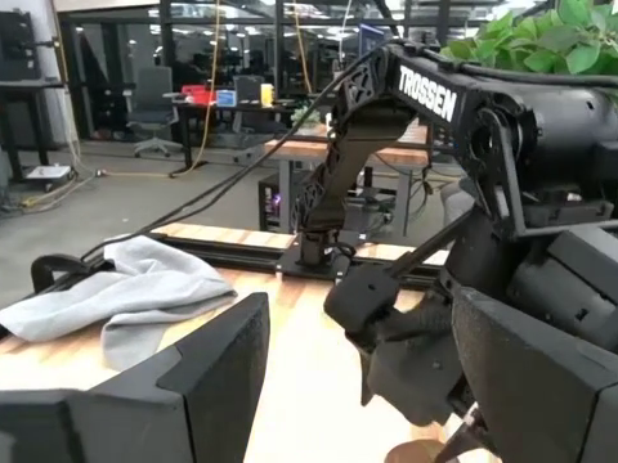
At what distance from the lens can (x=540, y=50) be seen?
1.402 feet

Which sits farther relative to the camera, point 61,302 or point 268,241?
point 268,241

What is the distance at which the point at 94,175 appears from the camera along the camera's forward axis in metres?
4.680

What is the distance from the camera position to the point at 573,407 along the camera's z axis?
0.198 feet

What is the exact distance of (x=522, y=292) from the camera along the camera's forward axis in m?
0.219

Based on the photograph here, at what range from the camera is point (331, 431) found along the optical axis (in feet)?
1.410

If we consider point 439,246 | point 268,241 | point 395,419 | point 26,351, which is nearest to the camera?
point 395,419

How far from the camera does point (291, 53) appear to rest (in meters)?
4.555

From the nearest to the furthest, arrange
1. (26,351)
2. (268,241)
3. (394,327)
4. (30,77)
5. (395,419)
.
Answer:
(394,327) → (395,419) → (26,351) → (268,241) → (30,77)

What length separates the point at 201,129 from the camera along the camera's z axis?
16.797 feet

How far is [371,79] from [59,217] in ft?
12.427

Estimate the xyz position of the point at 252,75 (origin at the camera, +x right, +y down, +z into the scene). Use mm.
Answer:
(-627, -1763, 4728)

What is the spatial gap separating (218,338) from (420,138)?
2.104m

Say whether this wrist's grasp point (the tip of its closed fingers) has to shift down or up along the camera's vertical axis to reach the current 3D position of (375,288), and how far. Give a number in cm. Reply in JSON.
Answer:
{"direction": "down", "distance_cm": 2.5}

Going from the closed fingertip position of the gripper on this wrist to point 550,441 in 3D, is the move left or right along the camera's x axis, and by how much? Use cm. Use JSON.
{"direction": "right", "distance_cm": 2.6}

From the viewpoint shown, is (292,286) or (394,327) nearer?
(394,327)

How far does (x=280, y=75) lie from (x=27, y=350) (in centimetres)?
445.9

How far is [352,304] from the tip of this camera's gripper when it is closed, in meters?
0.219

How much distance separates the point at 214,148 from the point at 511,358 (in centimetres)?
534.9

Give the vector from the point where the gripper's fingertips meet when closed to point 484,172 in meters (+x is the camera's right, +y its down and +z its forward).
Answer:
(0.084, -0.053, 0.119)

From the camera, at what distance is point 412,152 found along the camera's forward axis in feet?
6.278

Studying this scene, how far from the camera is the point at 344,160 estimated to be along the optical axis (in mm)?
529

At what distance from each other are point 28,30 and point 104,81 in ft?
4.011

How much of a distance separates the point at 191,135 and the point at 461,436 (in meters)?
5.310

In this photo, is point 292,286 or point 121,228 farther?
point 121,228

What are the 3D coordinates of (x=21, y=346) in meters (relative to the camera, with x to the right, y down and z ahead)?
(-0.380, 0.152, 0.556)

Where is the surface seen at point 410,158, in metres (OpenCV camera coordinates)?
(0.460, -0.330, 1.886)
